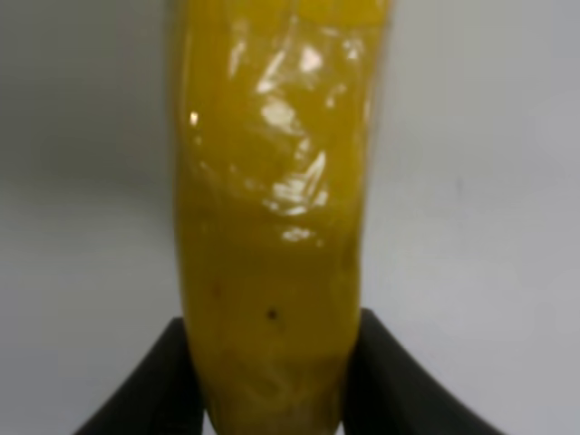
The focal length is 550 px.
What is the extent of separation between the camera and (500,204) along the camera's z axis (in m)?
0.20

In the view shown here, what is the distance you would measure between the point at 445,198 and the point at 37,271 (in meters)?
0.14

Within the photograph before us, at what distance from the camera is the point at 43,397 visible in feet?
0.63

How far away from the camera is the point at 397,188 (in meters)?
0.19

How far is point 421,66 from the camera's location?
0.589 ft

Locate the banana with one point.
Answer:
(273, 227)

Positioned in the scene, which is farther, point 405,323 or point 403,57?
point 405,323

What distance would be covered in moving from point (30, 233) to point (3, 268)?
1.5 cm

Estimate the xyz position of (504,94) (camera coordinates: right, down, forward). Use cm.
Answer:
(6.9, -4.5, 18.5)

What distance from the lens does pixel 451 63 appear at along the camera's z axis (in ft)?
0.59

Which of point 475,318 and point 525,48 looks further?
point 475,318

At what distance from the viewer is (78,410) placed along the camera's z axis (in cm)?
19.6

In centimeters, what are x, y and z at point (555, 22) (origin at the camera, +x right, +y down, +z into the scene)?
(8.4, -6.7, 18.1)

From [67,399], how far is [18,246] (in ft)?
0.18

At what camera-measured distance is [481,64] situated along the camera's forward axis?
18.2cm

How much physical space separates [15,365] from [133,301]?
0.04 metres

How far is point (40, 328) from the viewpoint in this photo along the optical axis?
0.19 m
